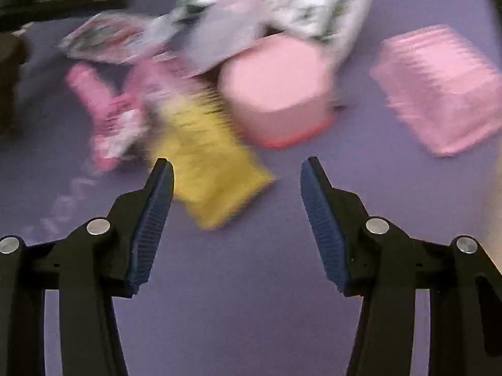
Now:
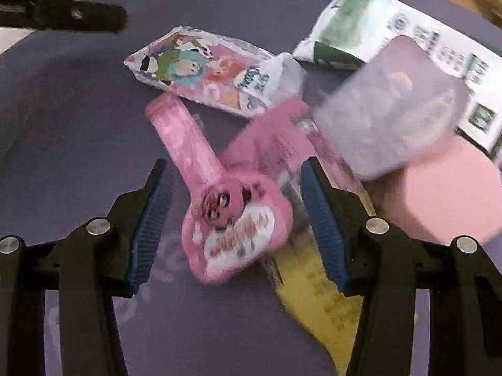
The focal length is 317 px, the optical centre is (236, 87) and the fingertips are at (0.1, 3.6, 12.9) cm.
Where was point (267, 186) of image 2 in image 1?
[135, 101]
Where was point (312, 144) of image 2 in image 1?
[167, 66]
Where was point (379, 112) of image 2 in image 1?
[224, 35]
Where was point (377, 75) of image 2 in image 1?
[219, 11]
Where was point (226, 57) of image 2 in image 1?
[124, 28]
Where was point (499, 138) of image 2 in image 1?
[328, 26]
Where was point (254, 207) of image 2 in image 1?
[127, 115]
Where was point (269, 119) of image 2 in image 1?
[140, 59]
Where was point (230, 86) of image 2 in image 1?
[122, 45]
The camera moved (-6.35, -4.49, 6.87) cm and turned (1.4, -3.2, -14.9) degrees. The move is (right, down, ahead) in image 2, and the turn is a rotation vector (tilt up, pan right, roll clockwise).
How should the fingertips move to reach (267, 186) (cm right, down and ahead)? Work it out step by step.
Same point in image 1: (135, 101)
Lens distortion: small
With the camera's turn undone = (135, 101) rotated by (-1.4, 3.2, 14.9) degrees = (153, 85)
Parallax in x = 153 - 267 = -114 px
Pixels from centre = 153 - 236 = -83 px
Depth = (focal length * move right - pixels from centre * move ahead) / parallax = (317 * (-6.35) - (-83) * 6.87) / (-114) = (-2012.95 - (-570.21)) / (-114) = -1442.74 / (-114) = 12.7 cm
Right of the camera ≈ 1.3 cm
Down from the camera ≈ 4.1 cm
From the fingertips = (right, down, depth) - fingertips = (1.3, 4.1, 12.7) - (0.1, 3.6, 12.9) = (1.2, 0.5, -0.2) cm
Between the fingers? yes
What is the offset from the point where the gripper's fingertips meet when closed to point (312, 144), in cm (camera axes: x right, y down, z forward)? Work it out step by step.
Same point in image 1: (167, 66)
Lens distortion: small
With the camera's turn undone = (167, 66) rotated by (-1.4, 3.2, 14.9) degrees = (192, 59)
Parallax in x = 192 - 312 = -120 px
Pixels from centre = 192 - 236 = -44 px
Depth = (focal length * move right - pixels from centre * move ahead) / parallax = (317 * (-6.35) - (-44) * 6.87) / (-120) = (-2012.95 - (-302.28)) / (-120) = -1710.67 / (-120) = 14.3 cm
Right of the camera = (x - centre x) * depth / focal length = (312 - 236) * 14.3 / 317 = 3.4 cm
Down from the camera = (y - centre y) * depth / focal length = (144 - 87) * 14.3 / 317 = 2.6 cm
From the fingertips = (right, down, depth) - fingertips = (3.4, 2.6, 14.3) - (0.1, 3.6, 12.9) = (3.3, -1.0, 1.4) cm
Between the fingers? maybe
